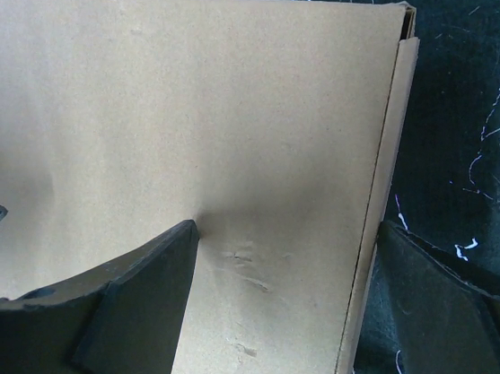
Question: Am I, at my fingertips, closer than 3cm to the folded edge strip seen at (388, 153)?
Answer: Nope

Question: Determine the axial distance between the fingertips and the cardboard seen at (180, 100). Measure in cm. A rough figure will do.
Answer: Approximately 4cm

